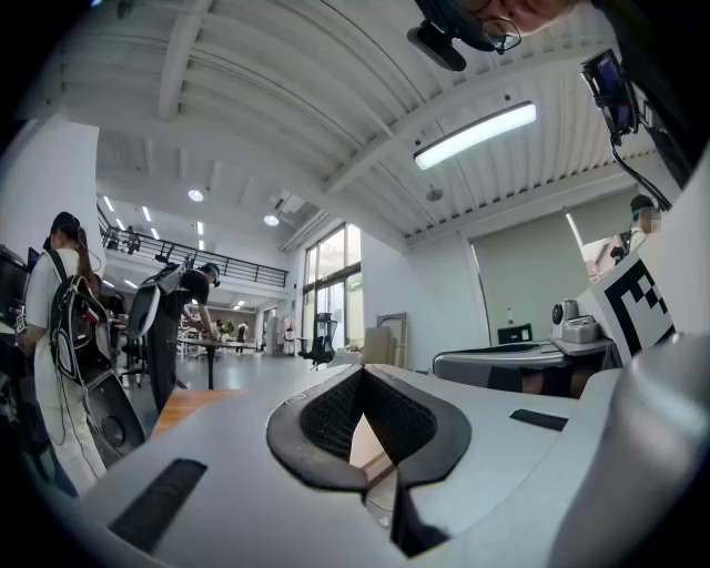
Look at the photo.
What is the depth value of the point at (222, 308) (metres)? 5.95 m
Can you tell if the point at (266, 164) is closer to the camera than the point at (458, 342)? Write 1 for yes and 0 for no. 1
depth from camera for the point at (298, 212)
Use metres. 5.75 m
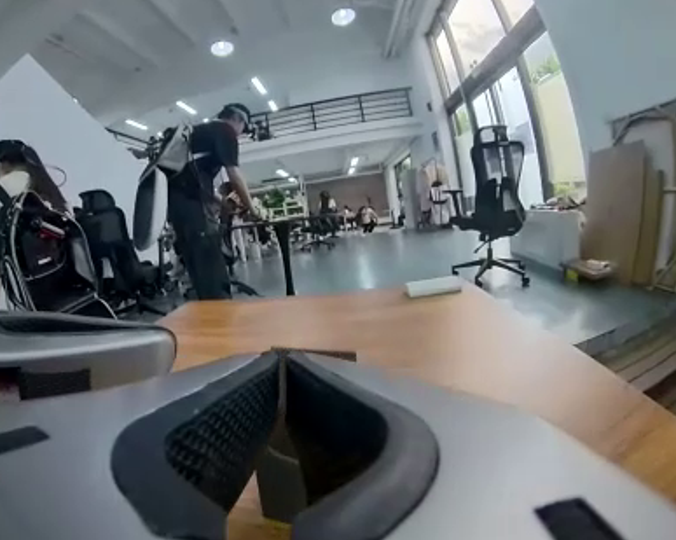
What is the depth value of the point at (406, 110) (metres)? 5.62 m
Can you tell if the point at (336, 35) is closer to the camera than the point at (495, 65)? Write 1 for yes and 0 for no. 0
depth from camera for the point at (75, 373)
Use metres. 0.08 m
